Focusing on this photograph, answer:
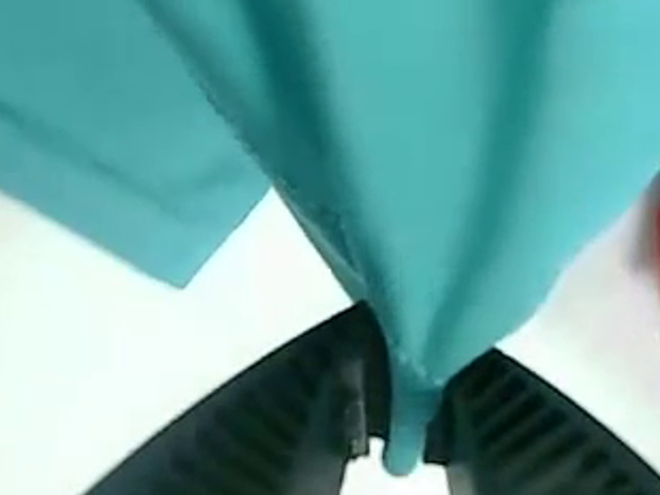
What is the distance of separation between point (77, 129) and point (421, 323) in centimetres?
9.9

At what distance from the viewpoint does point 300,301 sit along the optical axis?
212mm

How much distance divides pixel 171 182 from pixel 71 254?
2.6 cm

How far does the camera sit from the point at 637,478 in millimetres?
96

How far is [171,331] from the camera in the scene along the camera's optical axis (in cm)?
21.3

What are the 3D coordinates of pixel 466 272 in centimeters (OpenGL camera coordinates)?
(1.8, -0.3, -12.7)

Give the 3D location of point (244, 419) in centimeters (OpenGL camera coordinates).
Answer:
(-0.9, -1.9, -11.0)

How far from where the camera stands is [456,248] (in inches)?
5.02

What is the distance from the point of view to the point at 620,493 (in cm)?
9.4

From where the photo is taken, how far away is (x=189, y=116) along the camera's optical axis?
0.643 ft

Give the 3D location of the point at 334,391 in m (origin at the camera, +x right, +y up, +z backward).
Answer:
(0.001, -0.017, -0.116)

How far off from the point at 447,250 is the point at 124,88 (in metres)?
0.09

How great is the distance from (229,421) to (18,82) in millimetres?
107

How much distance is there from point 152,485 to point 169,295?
0.373 ft

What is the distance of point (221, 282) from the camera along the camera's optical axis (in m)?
0.21

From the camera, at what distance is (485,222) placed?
0.13 m

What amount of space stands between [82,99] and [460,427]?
0.376 ft

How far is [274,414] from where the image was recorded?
0.365ft
